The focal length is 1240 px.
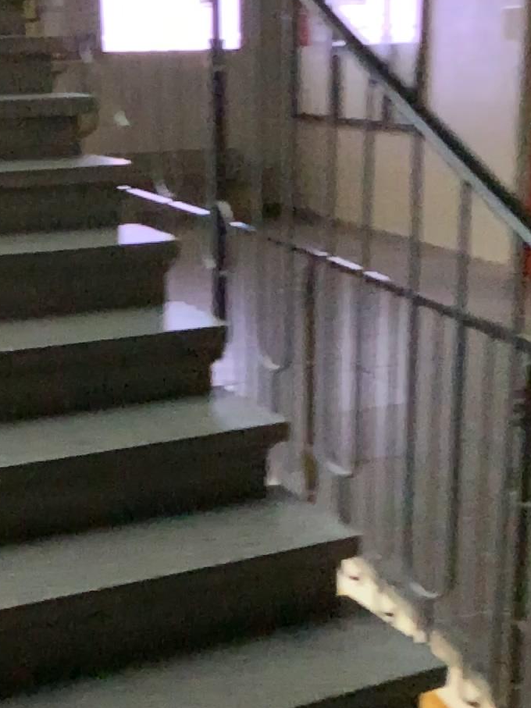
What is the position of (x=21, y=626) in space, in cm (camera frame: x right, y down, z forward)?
(-44, 49, 217)

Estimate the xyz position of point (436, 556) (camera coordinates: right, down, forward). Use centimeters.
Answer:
(50, 59, 357)

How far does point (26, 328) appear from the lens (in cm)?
284

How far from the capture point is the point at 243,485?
8.88ft

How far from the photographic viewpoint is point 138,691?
215 cm

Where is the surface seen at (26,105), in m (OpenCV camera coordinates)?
(-0.70, -0.72, 3.67)

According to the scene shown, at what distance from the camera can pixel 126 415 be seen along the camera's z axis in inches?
105

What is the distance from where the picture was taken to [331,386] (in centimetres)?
375

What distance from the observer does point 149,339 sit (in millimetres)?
2846

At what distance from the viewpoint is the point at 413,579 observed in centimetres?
375

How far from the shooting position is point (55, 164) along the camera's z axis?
3381mm

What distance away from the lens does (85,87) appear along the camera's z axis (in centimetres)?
356
